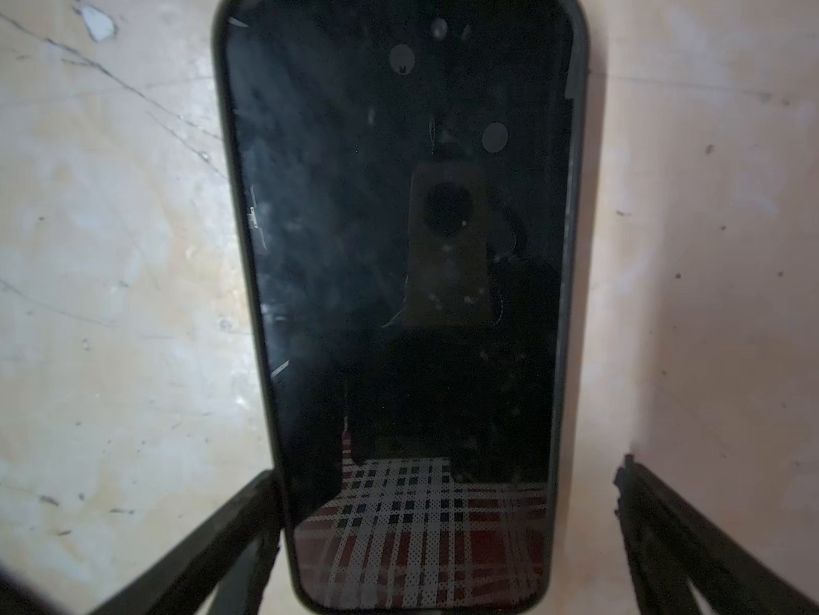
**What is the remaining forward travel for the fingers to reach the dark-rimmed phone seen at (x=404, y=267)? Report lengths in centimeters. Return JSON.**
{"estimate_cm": 1.7}

